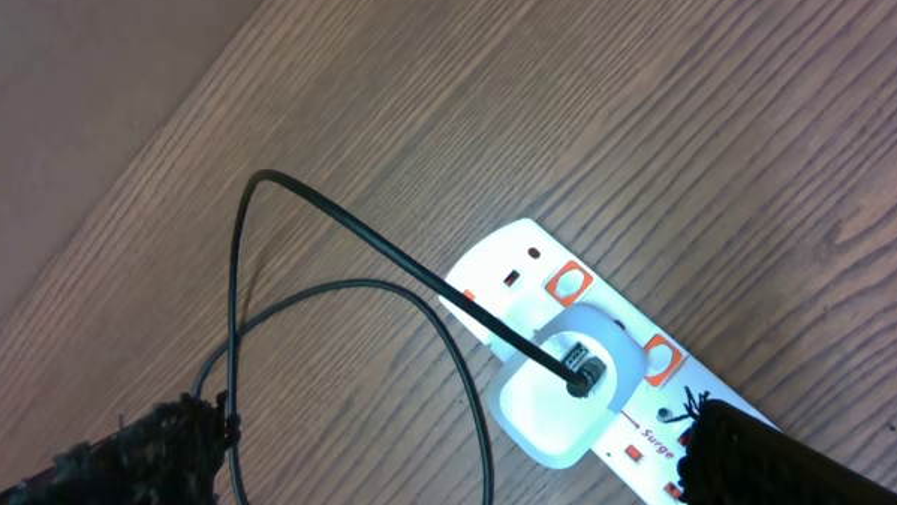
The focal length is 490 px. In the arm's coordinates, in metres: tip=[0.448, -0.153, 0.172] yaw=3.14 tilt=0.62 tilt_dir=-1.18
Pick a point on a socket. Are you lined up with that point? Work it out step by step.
Socket: at (542, 279)
Going straight down, the gripper lands at: (534, 362)
Gap right in the image: about 0.001 m
Gap up in the image: about 0.038 m
Image right, in the arm's axes = (cos(yaw), sin(yaw)) = (cos(3.14), sin(3.14)) = (-1.000, 0.002)
Image up, in the arm's axes = (-sin(yaw), cos(yaw)) = (-0.002, -1.000)
Move = gap right * image right + gap up * image up = 0.001 * (-1.000, 0.002) + 0.038 * (-0.002, -1.000) = (-0.001, -0.038) m
Target = tip + move = (0.448, -0.153) + (-0.001, -0.038) = (0.447, -0.191) m
Length of the move = sqrt((-0.001)^2 + (-0.038)^2) = 0.038 m
Lined up (within 0.02 m)? 0.038 >= 0.02, so no
